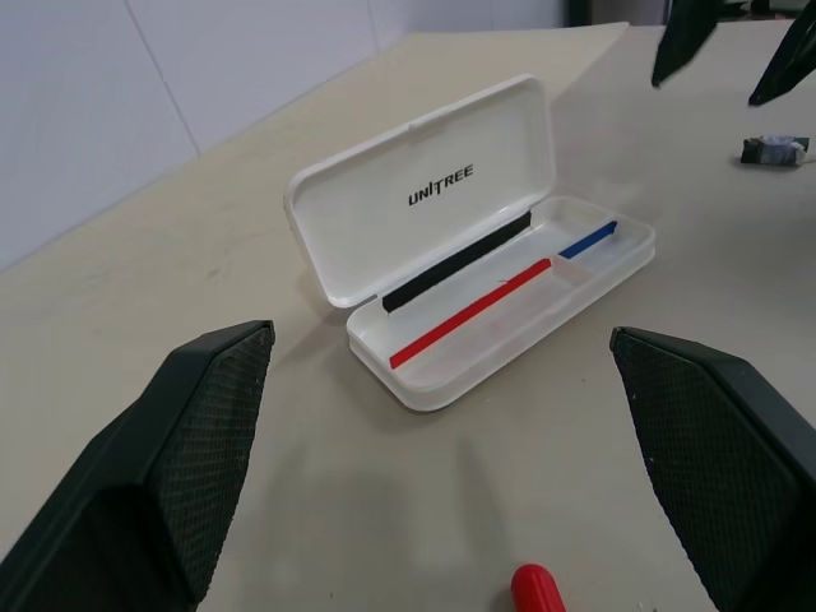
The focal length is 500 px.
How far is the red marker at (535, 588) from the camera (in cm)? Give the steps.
True size ≈ 1.5 cm
Endpoints: (511, 588), (556, 588)
Size in pixels = 556 − 511 = 45 px
Depth = focal length × true size / size in pixels = 500 × 1.5 / 45 = 16.7 cm
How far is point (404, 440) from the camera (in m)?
0.258
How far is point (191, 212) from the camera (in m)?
0.530
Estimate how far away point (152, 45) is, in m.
0.568
